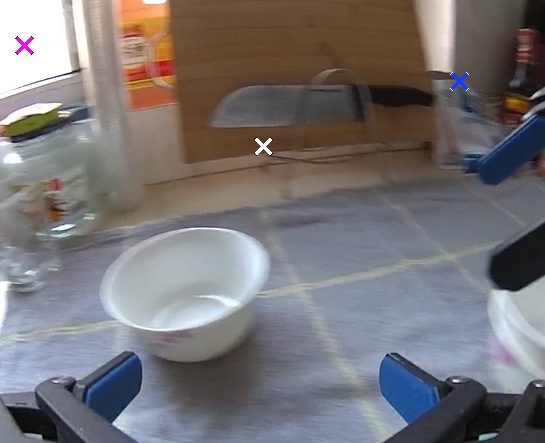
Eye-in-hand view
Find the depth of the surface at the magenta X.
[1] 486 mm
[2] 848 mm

1

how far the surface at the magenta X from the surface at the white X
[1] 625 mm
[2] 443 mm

2

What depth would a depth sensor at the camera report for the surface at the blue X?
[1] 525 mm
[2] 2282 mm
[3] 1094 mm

1

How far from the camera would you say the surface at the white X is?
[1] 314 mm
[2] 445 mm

2

